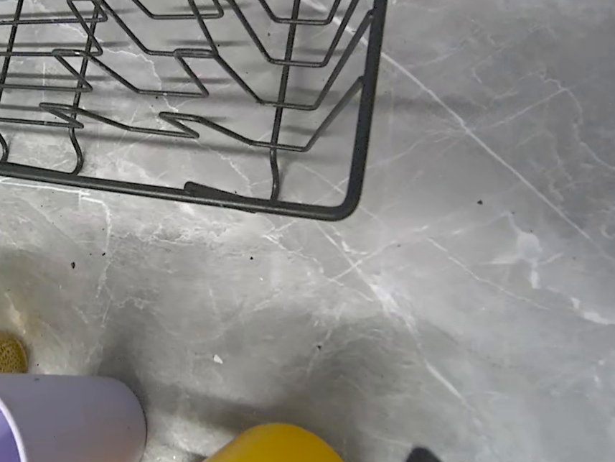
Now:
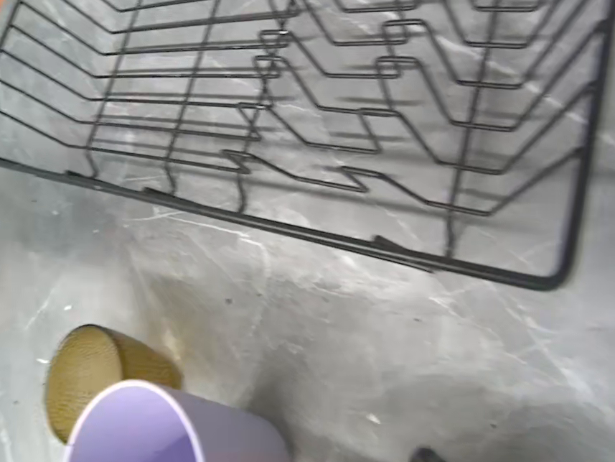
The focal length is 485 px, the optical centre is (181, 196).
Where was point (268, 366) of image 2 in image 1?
[116, 326]
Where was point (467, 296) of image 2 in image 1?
[293, 229]
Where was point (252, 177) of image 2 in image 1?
[87, 131]
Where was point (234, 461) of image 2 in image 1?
[69, 435]
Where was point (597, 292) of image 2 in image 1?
[397, 212]
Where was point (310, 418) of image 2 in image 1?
[159, 370]
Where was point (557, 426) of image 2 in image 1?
[368, 337]
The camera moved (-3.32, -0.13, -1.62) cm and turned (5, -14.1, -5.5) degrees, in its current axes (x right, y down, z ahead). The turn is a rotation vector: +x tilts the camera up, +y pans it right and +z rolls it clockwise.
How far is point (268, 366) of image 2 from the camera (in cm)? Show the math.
Match in image 1: (116, 326)
Lens distortion: small, but non-square pixels can throw off triangulation
Depth ~ 33.7 cm
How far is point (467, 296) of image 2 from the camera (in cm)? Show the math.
Match in image 1: (293, 229)
Lens distortion: small, but non-square pixels can throw off triangulation
Depth ~ 28.3 cm
